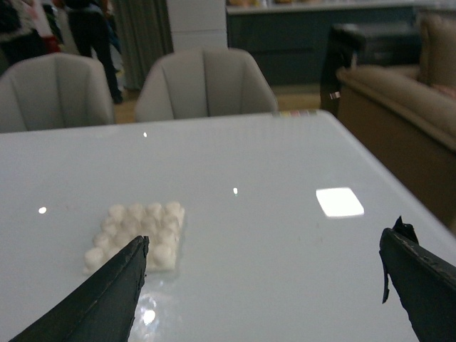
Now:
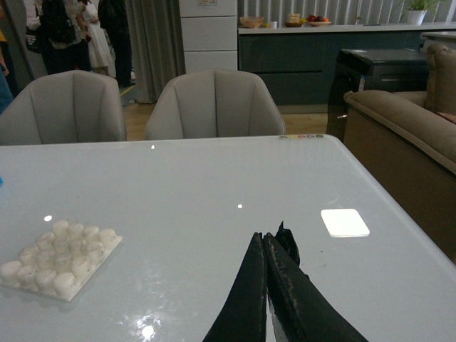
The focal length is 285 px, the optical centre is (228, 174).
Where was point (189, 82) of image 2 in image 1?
[177, 61]
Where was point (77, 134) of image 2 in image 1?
[64, 120]
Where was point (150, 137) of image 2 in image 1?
[140, 119]
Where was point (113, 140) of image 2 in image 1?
[102, 123]
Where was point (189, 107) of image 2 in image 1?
[179, 88]
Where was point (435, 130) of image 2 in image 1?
[429, 103]
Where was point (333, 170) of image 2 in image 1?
[327, 146]
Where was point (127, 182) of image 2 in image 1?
[118, 165]
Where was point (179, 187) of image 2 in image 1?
[171, 169]
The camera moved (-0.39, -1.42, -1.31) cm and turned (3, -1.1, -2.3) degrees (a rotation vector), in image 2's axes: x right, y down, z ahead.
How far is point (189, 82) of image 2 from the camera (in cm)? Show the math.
In image 1: (177, 61)
Lens distortion: small
With the camera's turn undone = (177, 61) rotated by (-3, 1.1, 2.3) degrees = (188, 76)
Shift in y = 76 − 82 = -6 px, too small to triangulate
Estimated depth ≈ 97.9 cm
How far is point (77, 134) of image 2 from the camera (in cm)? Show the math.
In image 1: (64, 120)
Lens distortion: small
With the camera's turn undone = (64, 120) rotated by (-3, 1.1, 2.3) degrees = (75, 130)
Shift in y = 130 − 134 = -4 px, too small to triangulate
Estimated depth ≈ 104.6 cm
